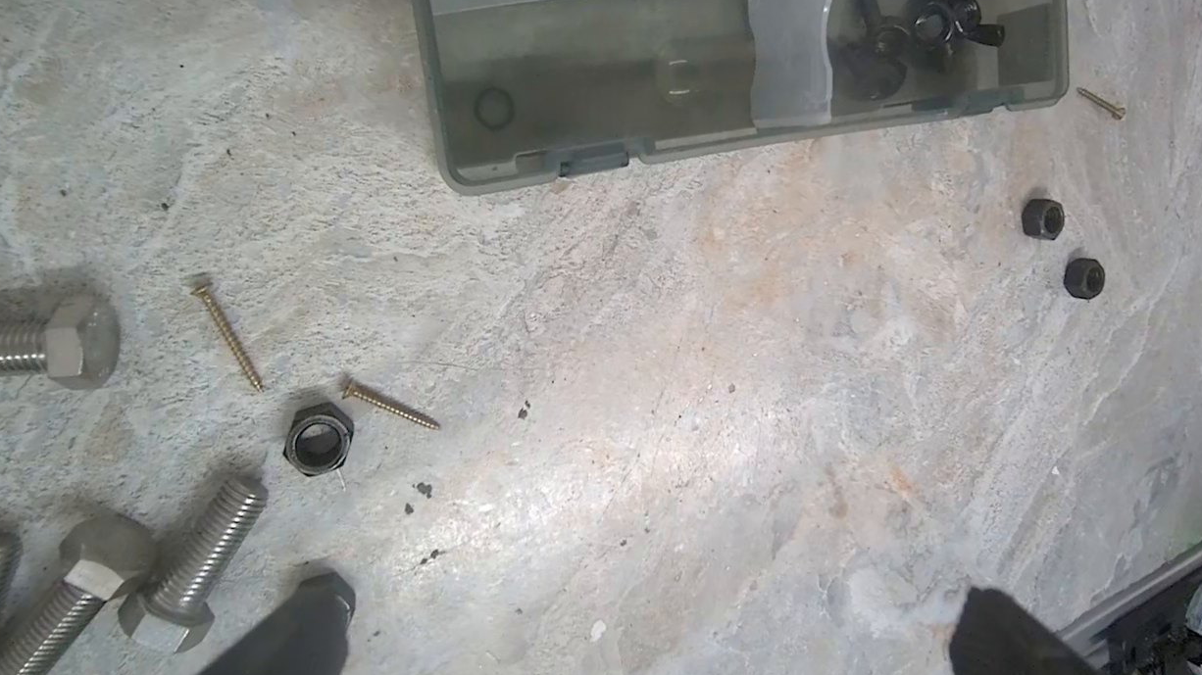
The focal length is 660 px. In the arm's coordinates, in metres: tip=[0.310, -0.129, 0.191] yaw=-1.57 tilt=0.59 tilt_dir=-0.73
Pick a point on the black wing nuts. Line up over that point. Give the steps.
Black wing nuts: pixel (923, 32)
Going straight down, the gripper lands at: (453, 366)
Error right in the image: about 0.230 m
Error up in the image: about 0.141 m
Image right, in the arm's axes = (cos(yaw), sin(yaw)) = (cos(-1.57), sin(-1.57)) = (0.001, -1.000)
Image up, in the arm's axes = (-sin(yaw), cos(yaw)) = (1.000, 0.001)
Move = error right * image right + error up * image up = 0.230 * (0.001, -1.000) + 0.141 * (1.000, 0.001) = (0.141, -0.230) m
Target = tip + move = (0.310, -0.129) + (0.141, -0.230) = (0.451, -0.359) m
Length of the move = sqrt(0.141^2 + (-0.230)^2) = 0.270 m
Lined up to begin with (within 0.02 m)? 0.270 >= 0.02, so no
